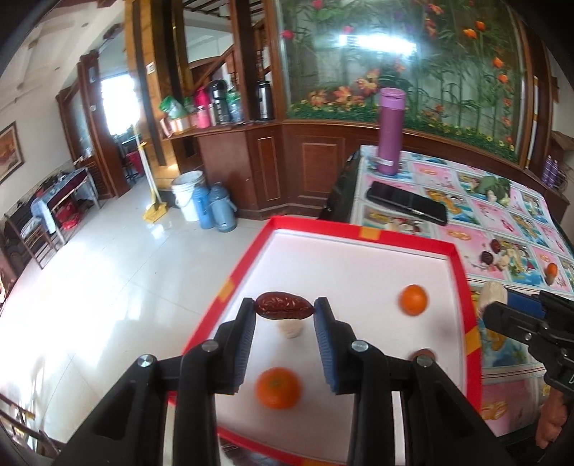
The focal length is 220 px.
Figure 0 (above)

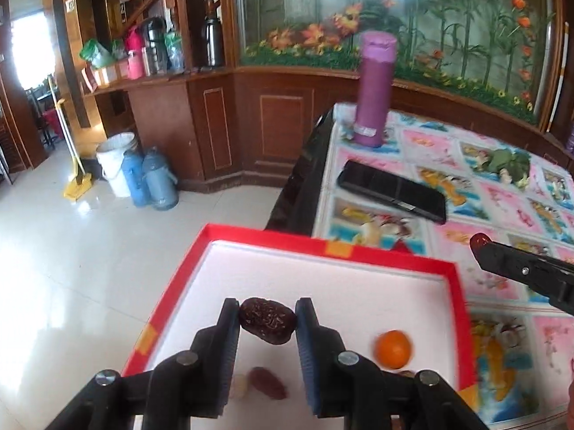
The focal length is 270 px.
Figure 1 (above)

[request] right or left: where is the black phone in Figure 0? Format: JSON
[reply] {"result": "right"}
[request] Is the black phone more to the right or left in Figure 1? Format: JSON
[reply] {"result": "right"}
